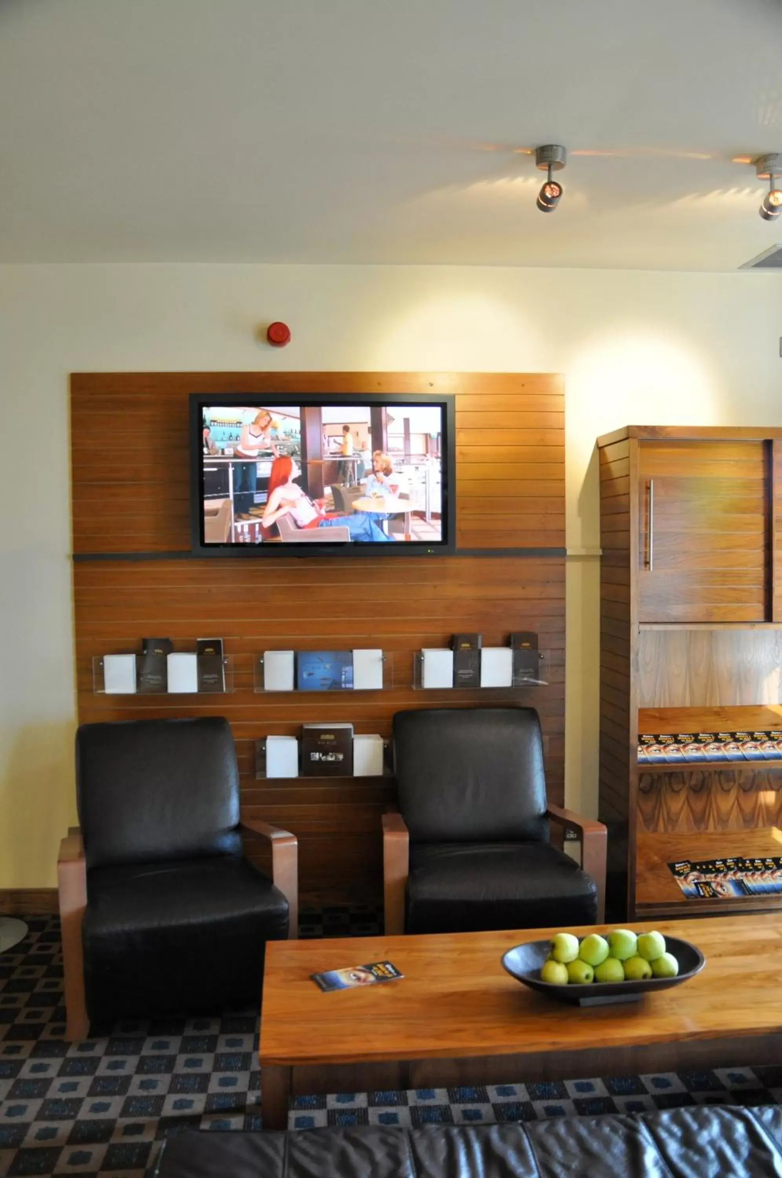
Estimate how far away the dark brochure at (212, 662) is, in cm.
410.2
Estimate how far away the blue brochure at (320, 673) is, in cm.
416.4
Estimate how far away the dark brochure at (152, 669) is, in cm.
408.6
